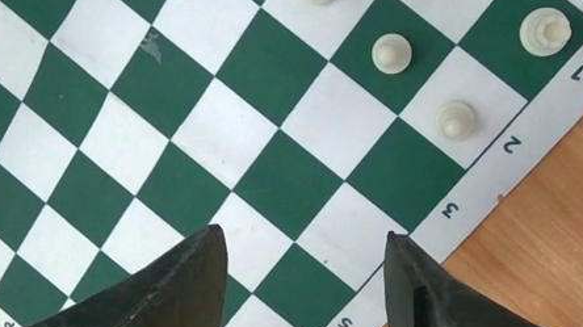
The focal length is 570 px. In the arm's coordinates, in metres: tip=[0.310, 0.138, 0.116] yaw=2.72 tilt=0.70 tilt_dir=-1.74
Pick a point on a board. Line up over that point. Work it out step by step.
Board: at (74, 88)
Going straight down, the gripper lands at: (360, 169)
Offset right in the image ≈ -0.139 m
Offset up in the image ≈ 0.033 m
Image right, in the arm's axes = (cos(yaw), sin(yaw)) = (cos(2.72), sin(2.72)) = (-0.912, 0.409)
Image up, in the arm's axes = (-sin(yaw), cos(yaw)) = (-0.409, -0.912)
Move = offset right * image right + offset up * image up = -0.139 * (-0.912, 0.409) + 0.033 * (-0.409, -0.912) = (0.113, -0.087) m
Goal = tip + move = (0.310, 0.138) + (0.113, -0.087) = (0.423, 0.051) m
Distance to move = sqrt(0.113^2 + (-0.087)^2) = 0.143 m
Lined up to begin with (within 0.02 m)? 0.143 >= 0.02, so no
